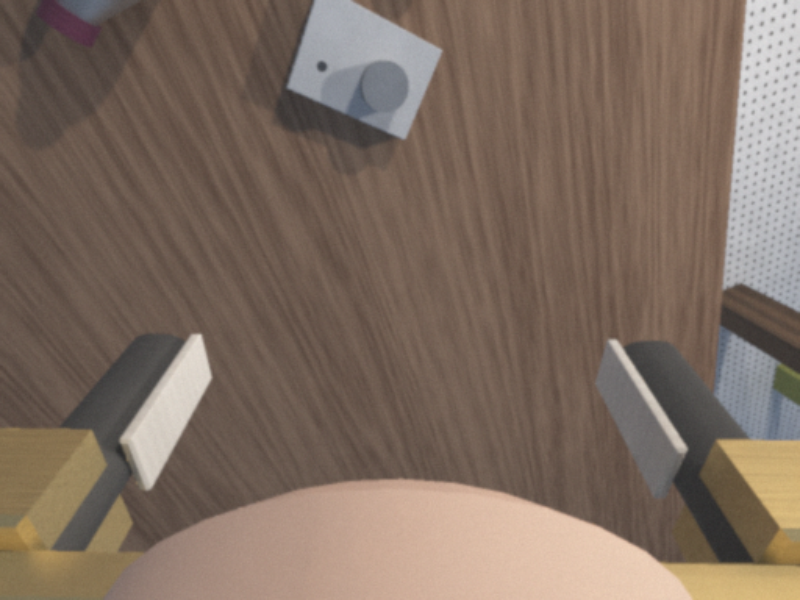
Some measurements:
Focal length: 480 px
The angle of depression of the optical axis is 59°.
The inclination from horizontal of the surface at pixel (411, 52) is 0°.
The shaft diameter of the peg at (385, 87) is 3.4 cm.
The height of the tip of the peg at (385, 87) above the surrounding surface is 1.3 cm.
